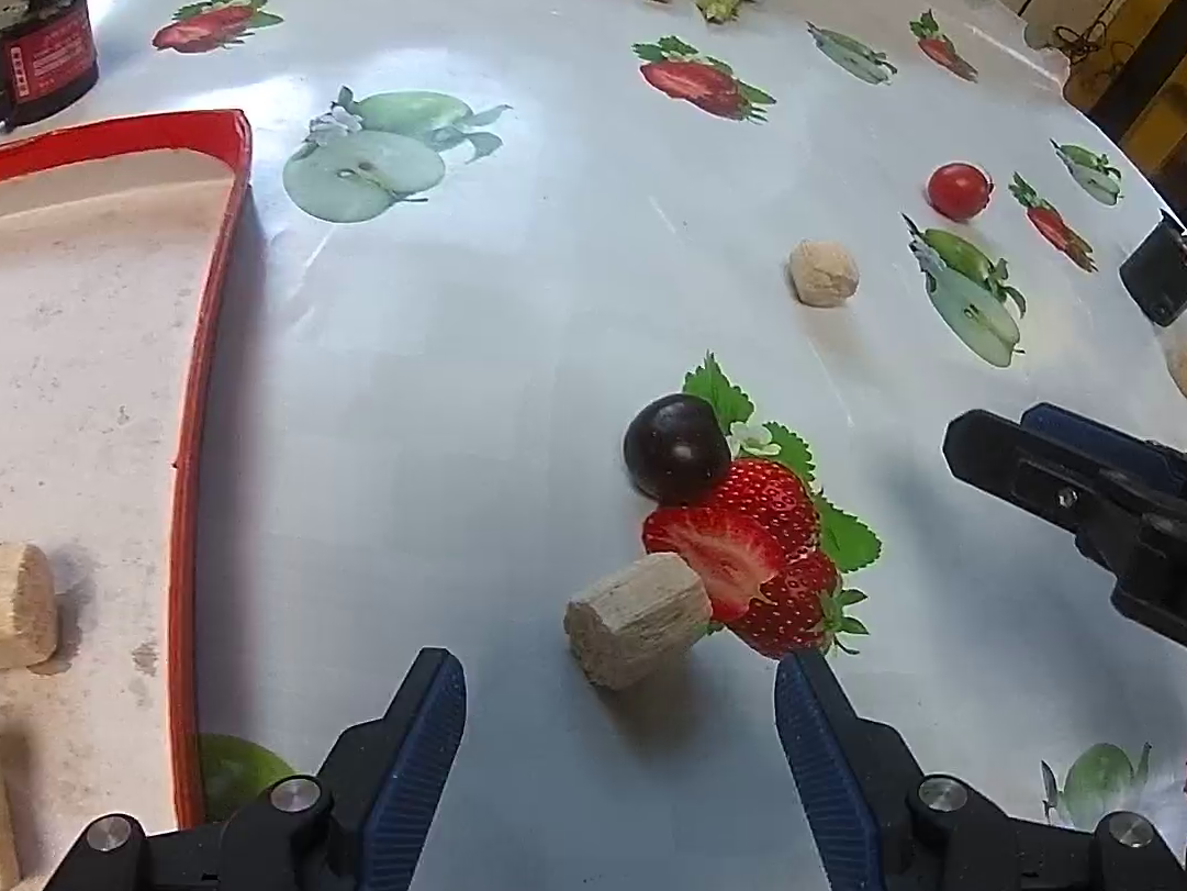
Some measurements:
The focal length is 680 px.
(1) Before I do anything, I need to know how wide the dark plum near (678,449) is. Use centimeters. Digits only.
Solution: 2.6
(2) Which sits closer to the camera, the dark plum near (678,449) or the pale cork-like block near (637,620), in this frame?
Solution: pale cork-like block
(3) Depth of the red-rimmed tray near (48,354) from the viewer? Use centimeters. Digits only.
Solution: 14.7
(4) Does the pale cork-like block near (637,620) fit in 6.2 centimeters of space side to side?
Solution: yes
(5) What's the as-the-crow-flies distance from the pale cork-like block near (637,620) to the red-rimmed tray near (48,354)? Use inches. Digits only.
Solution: 7.4
